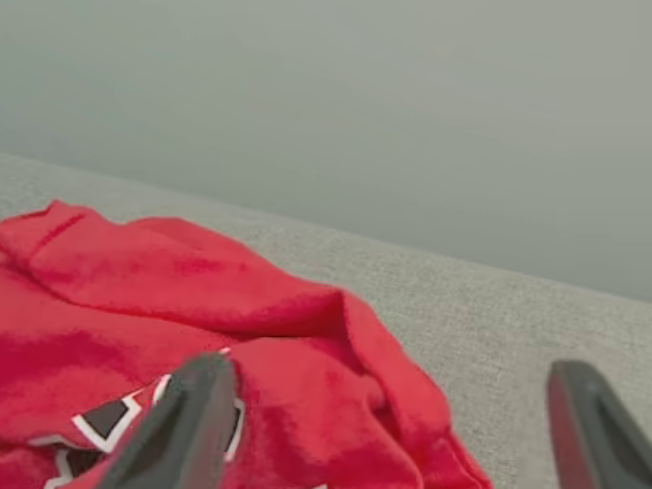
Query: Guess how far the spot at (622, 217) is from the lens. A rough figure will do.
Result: Depth: 0.55m.
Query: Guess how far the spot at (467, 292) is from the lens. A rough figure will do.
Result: Depth: 0.36m.
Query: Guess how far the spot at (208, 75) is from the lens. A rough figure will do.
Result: Depth: 0.64m.
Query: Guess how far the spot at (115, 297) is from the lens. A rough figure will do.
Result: Depth: 0.28m.
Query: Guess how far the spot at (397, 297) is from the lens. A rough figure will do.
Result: Depth: 0.35m.
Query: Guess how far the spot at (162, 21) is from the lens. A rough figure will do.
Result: Depth: 0.63m.
